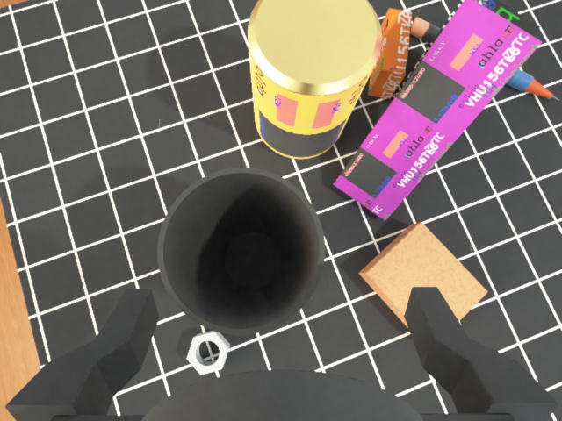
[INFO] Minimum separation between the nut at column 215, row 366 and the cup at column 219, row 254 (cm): 3.0 cm
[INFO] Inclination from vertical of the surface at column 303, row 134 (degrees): 0 deg
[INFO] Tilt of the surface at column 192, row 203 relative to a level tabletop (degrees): 88 deg
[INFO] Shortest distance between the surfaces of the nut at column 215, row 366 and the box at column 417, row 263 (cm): 11.1 cm
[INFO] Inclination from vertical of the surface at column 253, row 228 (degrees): 16 deg
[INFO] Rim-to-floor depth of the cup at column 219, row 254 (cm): 11.1 cm
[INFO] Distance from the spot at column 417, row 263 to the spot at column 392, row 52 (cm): 16.1 cm
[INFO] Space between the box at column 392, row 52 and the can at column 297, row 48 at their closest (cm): 2.6 cm
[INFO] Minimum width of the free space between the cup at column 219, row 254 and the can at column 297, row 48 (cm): 4.8 cm
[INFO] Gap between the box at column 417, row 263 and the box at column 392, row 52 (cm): 11.0 cm
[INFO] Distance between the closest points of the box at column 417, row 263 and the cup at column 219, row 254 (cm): 5.2 cm
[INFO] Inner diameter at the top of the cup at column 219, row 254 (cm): 7.2 cm
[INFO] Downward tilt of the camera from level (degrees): 79 deg
